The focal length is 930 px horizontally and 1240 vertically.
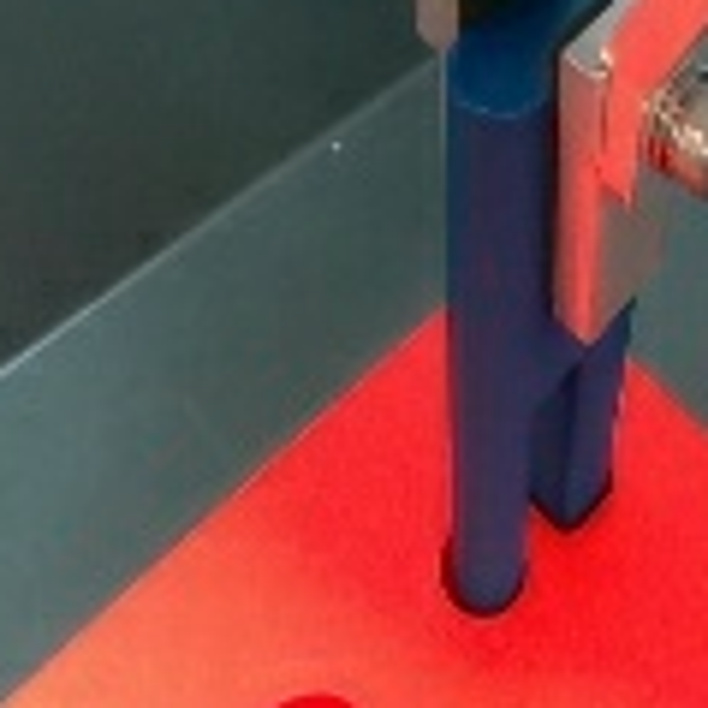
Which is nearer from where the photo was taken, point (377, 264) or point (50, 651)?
point (50, 651)

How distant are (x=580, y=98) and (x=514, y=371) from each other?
0.039 meters

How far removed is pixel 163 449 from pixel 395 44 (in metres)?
0.144

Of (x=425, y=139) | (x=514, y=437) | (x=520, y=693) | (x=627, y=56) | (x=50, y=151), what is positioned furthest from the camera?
(x=425, y=139)

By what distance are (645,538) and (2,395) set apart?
0.193 meters

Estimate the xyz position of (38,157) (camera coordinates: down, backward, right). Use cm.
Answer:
(-4.2, -28.6, -8.9)

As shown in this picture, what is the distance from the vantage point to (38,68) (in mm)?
280

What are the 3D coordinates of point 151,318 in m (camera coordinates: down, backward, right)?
(-0.008, -0.302, -0.061)

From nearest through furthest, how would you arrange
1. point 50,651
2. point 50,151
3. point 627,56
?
point 627,56 < point 50,651 < point 50,151

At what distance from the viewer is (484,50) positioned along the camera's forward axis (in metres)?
0.123

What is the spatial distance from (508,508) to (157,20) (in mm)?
182

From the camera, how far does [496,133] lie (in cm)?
11.8

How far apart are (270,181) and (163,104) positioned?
0.139ft

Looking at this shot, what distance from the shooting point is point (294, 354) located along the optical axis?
290mm

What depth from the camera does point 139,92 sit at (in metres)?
0.298

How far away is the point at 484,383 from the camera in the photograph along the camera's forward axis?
146 millimetres

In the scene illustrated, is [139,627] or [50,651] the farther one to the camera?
[50,651]

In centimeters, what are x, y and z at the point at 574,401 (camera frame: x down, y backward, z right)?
(0.7, -17.1, 4.1)

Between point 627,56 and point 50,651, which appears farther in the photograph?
point 50,651

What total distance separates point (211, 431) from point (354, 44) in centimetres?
12.2

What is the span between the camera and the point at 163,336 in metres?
0.298

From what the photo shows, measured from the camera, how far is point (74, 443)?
11.01 inches

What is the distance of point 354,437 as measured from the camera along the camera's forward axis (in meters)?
0.210
